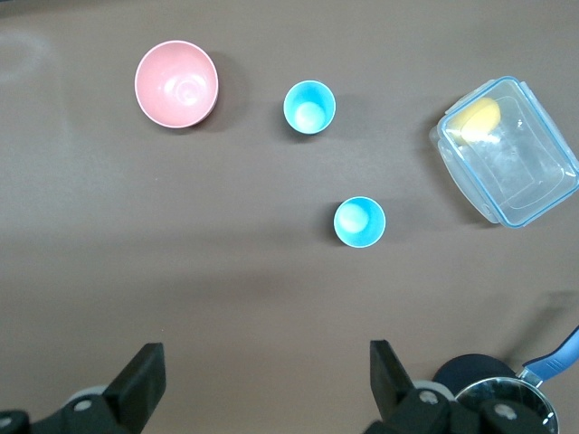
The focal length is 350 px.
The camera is 61 cm above the work surface.
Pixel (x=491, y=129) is 5 cm above the work surface.
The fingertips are 45 cm off the work surface.
